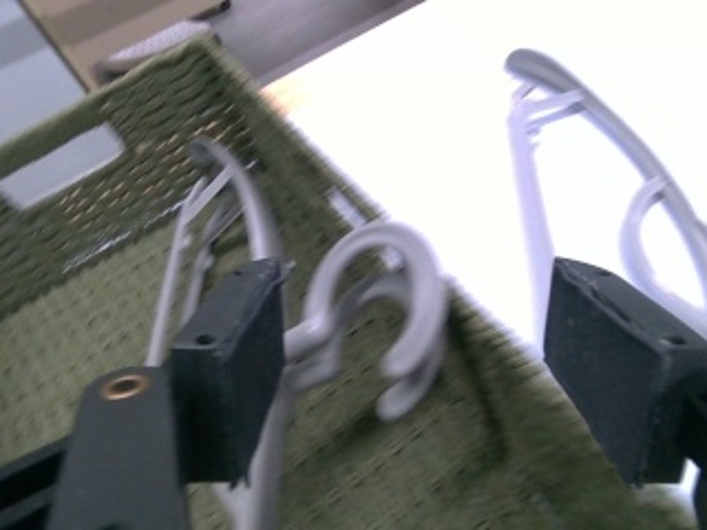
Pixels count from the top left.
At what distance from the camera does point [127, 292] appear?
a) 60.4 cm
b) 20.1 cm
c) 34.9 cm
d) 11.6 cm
c) 34.9 cm
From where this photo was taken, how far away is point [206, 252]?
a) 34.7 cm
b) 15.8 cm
a) 34.7 cm
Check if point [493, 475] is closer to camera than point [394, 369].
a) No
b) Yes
a) No
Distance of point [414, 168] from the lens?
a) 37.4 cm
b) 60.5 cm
a) 37.4 cm
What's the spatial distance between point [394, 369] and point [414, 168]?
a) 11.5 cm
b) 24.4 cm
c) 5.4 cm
b) 24.4 cm
